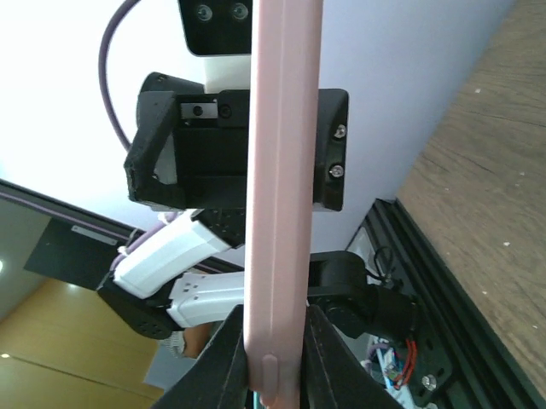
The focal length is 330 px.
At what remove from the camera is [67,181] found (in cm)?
71.2

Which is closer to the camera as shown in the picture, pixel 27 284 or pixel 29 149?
pixel 29 149

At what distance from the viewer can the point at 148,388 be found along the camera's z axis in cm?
324.1

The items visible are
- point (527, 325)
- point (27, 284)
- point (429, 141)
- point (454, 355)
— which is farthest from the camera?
point (27, 284)

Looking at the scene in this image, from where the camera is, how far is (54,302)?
3281 mm

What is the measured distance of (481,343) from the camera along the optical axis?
1.067 ft

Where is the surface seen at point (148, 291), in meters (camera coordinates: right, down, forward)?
(-0.157, 0.111, 0.421)

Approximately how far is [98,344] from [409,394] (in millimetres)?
3617

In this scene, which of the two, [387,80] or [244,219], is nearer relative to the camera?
[244,219]

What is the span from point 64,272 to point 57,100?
1.423ft

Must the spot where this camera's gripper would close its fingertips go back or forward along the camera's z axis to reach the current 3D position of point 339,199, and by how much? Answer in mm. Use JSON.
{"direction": "forward", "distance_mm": 78}

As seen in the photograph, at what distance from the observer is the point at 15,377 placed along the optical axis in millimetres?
3099

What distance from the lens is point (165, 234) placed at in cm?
37.1

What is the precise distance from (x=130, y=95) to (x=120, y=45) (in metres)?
0.083

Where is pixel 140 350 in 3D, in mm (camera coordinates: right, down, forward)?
(-1311, 1465, 3306)

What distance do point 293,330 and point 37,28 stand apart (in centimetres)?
72.7

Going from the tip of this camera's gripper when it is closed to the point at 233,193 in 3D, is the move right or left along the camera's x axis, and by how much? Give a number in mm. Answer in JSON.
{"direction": "left", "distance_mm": 24}

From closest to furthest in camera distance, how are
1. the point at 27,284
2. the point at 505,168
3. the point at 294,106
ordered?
1. the point at 294,106
2. the point at 505,168
3. the point at 27,284

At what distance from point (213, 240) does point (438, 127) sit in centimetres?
43.1

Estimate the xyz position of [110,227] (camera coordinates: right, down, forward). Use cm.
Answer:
(-36.4, 5.1, 74.9)

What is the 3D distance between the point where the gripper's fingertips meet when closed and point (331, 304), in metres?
0.303

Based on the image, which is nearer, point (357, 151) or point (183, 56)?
point (183, 56)

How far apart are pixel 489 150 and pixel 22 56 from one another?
76.7 centimetres

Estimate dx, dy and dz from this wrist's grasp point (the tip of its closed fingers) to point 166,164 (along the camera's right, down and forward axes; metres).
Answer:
(-0.059, -0.056, 0.087)

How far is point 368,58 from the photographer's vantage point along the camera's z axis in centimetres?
58.1

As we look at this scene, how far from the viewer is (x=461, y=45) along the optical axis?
1.849 ft

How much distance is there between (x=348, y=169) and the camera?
67.5 cm
